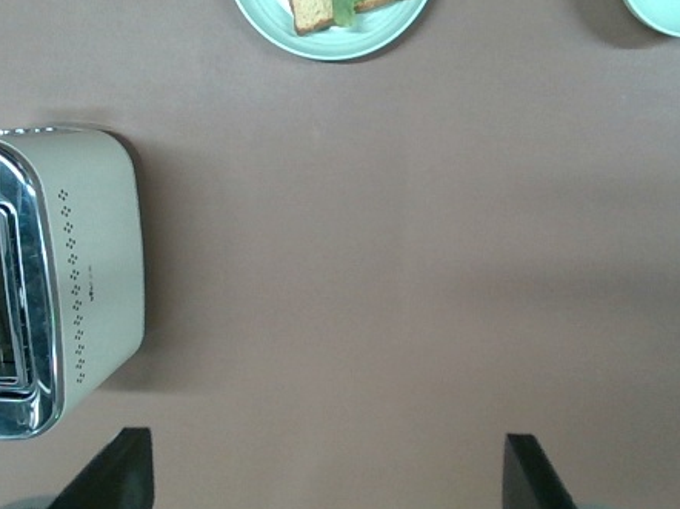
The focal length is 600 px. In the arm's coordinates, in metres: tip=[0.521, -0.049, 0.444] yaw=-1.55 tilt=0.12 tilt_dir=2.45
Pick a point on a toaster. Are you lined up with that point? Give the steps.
Toaster: at (28, 209)
Going straight down, the gripper lands at: (392, 221)
Offset right in the picture ≈ -0.265 m
Offset up in the picture ≈ 0.039 m
Picture right, in the arm's axes = (cos(yaw), sin(yaw)) = (cos(-1.55), sin(-1.55)) = (0.021, -1.000)
Picture up, in the arm's axes = (-sin(yaw), cos(yaw)) = (1.000, 0.021)
Move = offset right × picture right + offset up × picture up = -0.265 × (0.021, -1.000) + 0.039 × (1.000, 0.021) = (0.033, 0.266) m
Goal = tip + move = (0.521, -0.049) + (0.033, 0.266) = (0.554, 0.217) m
Length of the move = √(0.033² + 0.266²) = 0.268 m
Lined up (within 0.02 m)? 0.268 ≥ 0.02, so no
